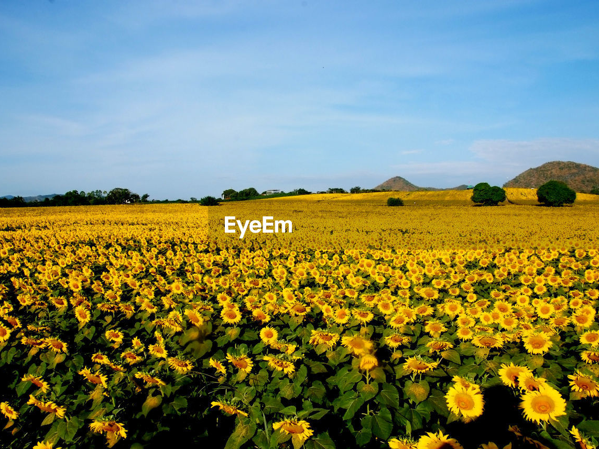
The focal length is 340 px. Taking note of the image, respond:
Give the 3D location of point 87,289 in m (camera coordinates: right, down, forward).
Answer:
(-3.63, 1.12, 6.02)

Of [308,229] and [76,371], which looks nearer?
[76,371]

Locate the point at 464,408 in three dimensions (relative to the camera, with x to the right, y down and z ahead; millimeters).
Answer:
(1196, 1336, 2464)

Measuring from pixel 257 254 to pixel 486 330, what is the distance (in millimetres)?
6895

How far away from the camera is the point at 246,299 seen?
4.43 m

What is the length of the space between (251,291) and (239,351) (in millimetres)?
1842

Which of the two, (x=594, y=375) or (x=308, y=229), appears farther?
(x=308, y=229)

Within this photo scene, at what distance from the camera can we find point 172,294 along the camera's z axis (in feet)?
17.7

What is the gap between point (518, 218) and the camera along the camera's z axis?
3345cm

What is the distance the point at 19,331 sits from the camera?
4589 mm

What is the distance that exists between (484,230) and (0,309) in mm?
23741

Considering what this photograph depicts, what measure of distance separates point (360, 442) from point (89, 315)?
13.1 ft

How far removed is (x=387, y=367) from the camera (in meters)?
3.11

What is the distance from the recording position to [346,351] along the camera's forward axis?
335 cm

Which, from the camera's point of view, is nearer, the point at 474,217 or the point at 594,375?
the point at 594,375

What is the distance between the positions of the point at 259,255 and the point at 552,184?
78365mm

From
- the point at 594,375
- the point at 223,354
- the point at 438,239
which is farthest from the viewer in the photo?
the point at 438,239

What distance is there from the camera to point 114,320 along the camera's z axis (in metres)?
4.84

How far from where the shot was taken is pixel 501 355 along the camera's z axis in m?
3.36

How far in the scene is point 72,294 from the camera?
588 cm

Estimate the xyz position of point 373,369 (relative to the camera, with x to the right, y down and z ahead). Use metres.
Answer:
(0.66, 1.28, 3.02)

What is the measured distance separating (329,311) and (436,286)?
92.3 inches

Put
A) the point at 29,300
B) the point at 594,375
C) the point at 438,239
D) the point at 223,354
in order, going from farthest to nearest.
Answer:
the point at 438,239 > the point at 29,300 > the point at 223,354 > the point at 594,375
